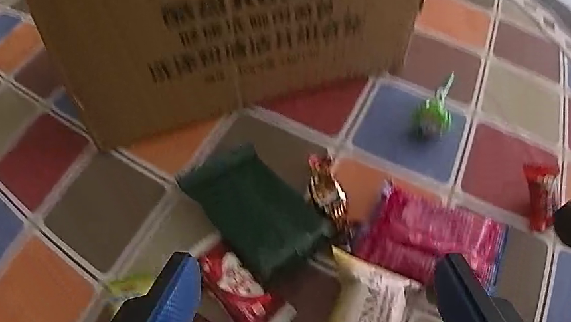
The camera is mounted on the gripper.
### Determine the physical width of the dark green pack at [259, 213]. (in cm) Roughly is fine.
5 centimetres

